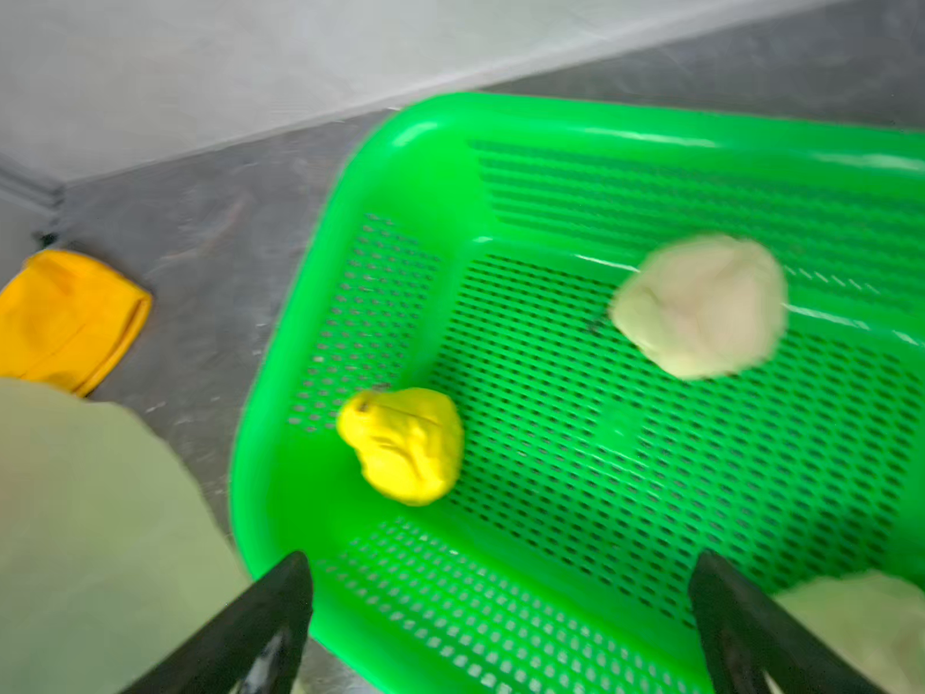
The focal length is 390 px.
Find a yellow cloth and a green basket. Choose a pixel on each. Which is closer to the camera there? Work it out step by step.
Yellow cloth: at (404, 432), depth ~ 22.9 cm
Green basket: at (890, 451), depth ~ 20.3 cm
Compare the depths: 20.3 < 22.9
Closer to the camera: green basket
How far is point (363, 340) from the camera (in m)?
0.25
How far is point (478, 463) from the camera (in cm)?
26.7
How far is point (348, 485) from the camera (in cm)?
25.5
